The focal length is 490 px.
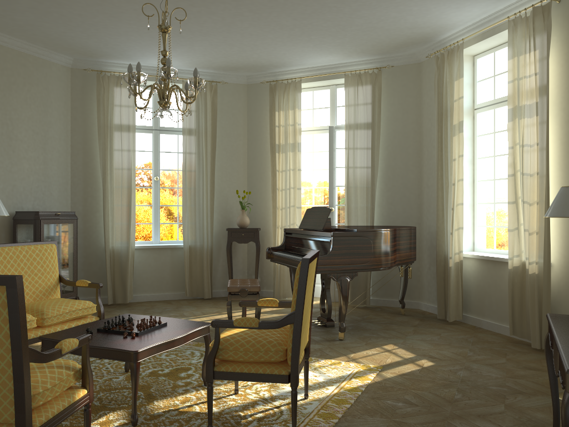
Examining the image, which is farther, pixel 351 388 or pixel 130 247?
pixel 130 247

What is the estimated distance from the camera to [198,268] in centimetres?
773

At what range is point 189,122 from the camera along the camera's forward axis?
7683mm

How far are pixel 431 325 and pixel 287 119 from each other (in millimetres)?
3726

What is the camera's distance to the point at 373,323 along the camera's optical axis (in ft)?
19.8

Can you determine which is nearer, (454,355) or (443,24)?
(454,355)

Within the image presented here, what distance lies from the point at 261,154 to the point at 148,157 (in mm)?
1822

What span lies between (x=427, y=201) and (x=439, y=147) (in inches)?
34.8

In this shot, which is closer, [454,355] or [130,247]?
[454,355]

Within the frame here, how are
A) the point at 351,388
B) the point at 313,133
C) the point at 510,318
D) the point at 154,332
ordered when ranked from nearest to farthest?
the point at 154,332, the point at 351,388, the point at 510,318, the point at 313,133

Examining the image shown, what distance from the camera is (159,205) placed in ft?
26.1

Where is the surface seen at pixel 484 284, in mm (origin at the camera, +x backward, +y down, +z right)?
(-5806, 841, 2360)

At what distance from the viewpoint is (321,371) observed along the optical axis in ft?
13.8

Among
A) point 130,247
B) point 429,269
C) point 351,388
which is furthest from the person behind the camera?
point 130,247

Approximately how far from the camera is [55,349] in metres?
2.36

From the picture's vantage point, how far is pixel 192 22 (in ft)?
19.0

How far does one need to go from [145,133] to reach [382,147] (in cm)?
373

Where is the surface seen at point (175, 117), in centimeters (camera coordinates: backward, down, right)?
(-807, -157, -179)

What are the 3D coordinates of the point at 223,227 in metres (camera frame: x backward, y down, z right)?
(-8.03, 0.23, -0.99)

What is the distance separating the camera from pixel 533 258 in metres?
4.90

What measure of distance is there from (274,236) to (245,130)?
184 centimetres

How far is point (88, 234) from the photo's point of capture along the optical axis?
732cm

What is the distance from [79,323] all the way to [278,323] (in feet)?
7.30
